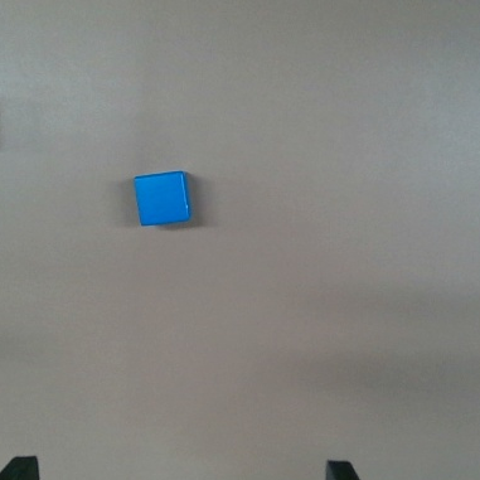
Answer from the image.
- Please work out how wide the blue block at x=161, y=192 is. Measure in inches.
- About 2.0 inches
